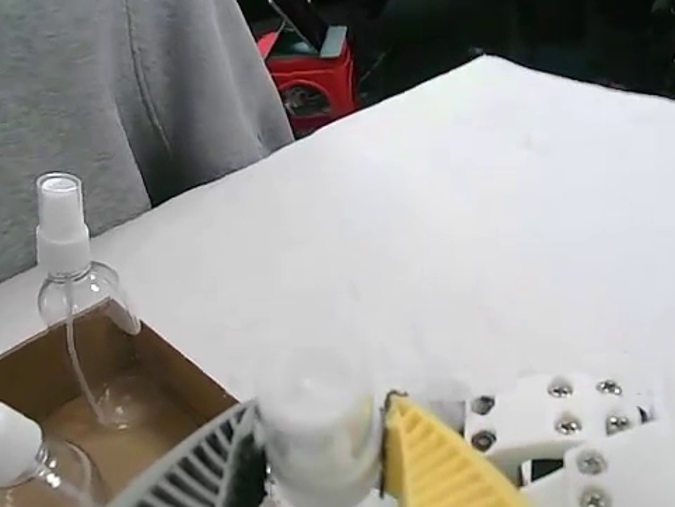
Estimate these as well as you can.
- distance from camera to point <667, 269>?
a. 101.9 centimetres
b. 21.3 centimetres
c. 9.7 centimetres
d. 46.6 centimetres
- d
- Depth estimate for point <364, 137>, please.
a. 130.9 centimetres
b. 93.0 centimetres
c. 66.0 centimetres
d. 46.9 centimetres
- c
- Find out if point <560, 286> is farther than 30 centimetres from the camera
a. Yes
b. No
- a
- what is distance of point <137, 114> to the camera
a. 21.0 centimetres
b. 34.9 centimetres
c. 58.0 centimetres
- c
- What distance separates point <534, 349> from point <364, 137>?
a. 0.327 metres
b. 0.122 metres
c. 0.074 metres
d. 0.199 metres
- a
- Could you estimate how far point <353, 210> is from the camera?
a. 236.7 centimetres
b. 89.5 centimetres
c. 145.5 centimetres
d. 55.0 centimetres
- d
